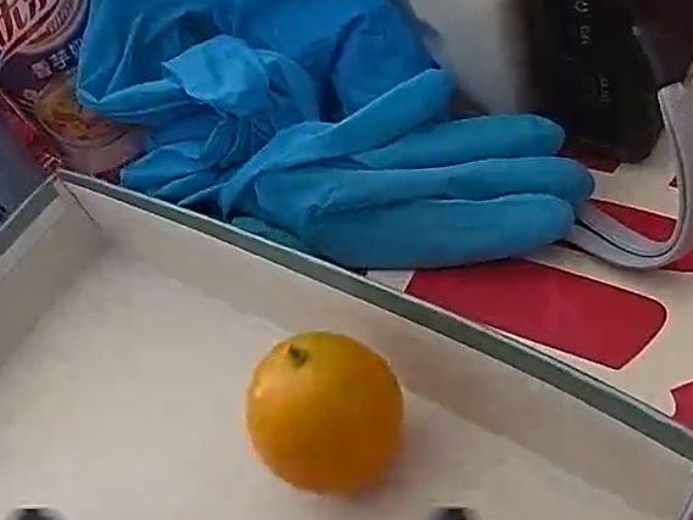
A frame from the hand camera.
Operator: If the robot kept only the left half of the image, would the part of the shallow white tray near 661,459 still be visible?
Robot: no
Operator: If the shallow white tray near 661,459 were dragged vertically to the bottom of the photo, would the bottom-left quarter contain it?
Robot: no
